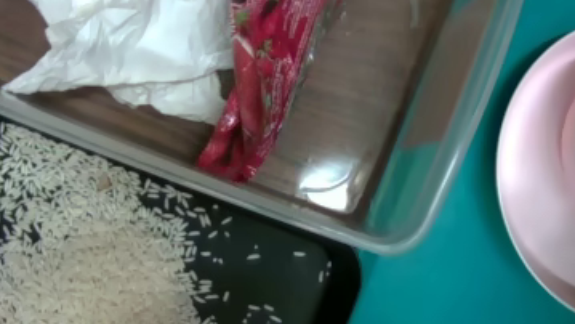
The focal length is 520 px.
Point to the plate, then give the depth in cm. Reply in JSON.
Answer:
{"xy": [545, 233], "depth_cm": 30.3}

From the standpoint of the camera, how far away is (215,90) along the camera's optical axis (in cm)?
29.5

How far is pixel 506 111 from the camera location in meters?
0.302

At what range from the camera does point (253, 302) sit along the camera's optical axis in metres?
0.295

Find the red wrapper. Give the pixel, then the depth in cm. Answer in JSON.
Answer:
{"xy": [269, 45], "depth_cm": 25.6}

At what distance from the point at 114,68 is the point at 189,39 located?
0.134ft

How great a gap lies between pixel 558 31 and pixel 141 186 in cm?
26.9

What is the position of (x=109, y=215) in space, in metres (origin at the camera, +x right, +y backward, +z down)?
(-0.098, -0.294, 0.030)

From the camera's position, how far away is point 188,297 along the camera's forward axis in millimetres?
293

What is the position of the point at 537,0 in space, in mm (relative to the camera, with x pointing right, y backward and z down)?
(156, -321, -100)

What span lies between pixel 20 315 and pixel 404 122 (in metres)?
0.242

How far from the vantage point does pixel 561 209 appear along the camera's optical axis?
306 mm

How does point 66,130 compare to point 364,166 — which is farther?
point 364,166

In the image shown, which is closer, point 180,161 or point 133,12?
point 133,12

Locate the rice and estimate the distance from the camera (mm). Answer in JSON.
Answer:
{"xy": [50, 287], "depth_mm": 289}

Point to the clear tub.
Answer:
[449, 121]

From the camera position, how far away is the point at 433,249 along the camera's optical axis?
0.994 feet

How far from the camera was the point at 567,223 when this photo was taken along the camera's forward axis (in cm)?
30.5

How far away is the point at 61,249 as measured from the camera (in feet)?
0.956

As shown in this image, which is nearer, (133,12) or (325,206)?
(133,12)

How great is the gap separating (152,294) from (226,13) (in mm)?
159
